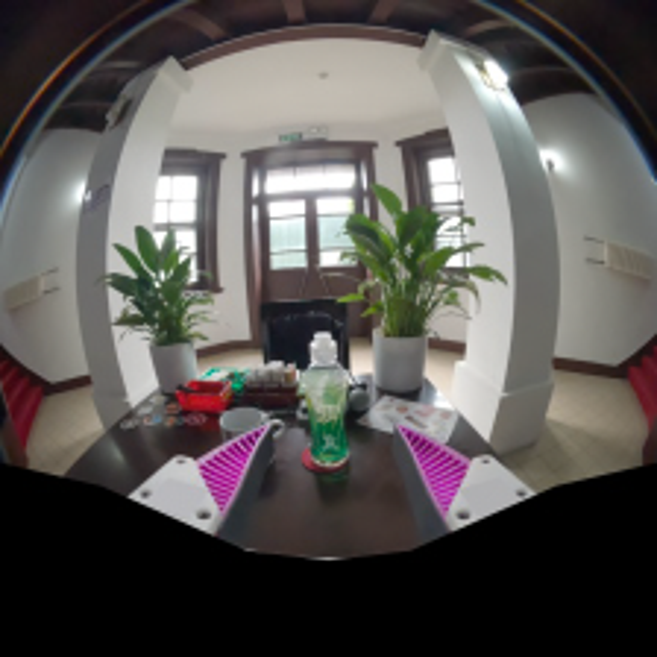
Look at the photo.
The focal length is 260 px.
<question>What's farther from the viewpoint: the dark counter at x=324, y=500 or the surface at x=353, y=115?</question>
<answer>the surface at x=353, y=115</answer>
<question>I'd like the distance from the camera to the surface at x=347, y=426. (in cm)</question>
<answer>52.6 centimeters</answer>
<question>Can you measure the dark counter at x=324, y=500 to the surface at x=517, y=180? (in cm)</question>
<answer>141.3 centimeters</answer>
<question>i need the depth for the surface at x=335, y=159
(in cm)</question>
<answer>334.9 centimeters</answer>
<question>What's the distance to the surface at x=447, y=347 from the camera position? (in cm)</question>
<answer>328.0 centimeters</answer>
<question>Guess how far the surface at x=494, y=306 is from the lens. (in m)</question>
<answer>1.125 meters</answer>
